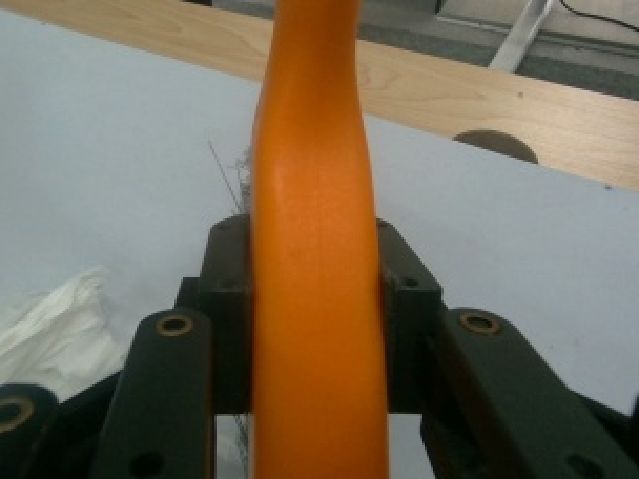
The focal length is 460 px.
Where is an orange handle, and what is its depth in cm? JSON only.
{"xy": [318, 356], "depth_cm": 7.4}
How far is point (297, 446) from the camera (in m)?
0.069
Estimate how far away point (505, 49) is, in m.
1.335
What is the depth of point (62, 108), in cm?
29.5
